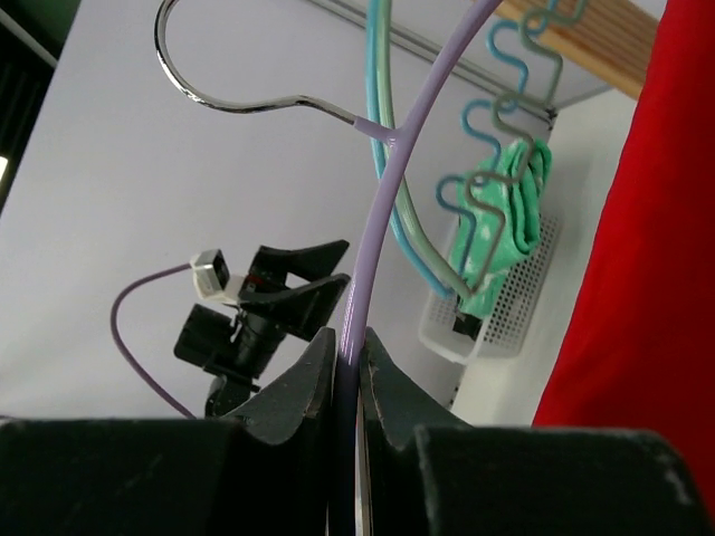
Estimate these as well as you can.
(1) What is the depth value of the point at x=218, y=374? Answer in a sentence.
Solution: The point at x=218, y=374 lies at roughly 21.7 inches from the camera.
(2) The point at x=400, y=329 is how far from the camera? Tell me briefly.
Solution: The point at x=400, y=329 is at a depth of 38.3 inches.
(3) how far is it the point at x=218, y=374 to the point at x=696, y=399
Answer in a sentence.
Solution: The vector from the point at x=218, y=374 to the point at x=696, y=399 has a length of 20.3 inches.
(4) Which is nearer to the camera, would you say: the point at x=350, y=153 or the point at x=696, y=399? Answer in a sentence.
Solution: For the point at x=350, y=153 versus the point at x=696, y=399, closer to the camera is the point at x=696, y=399.
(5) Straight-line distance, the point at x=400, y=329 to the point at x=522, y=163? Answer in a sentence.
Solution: In the real scene, the point at x=400, y=329 and the point at x=522, y=163 are separated by 18.0 inches, point to point.
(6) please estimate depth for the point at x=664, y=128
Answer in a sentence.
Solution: From the viewpoint of this photo, the point at x=664, y=128 is 5.9 inches away.
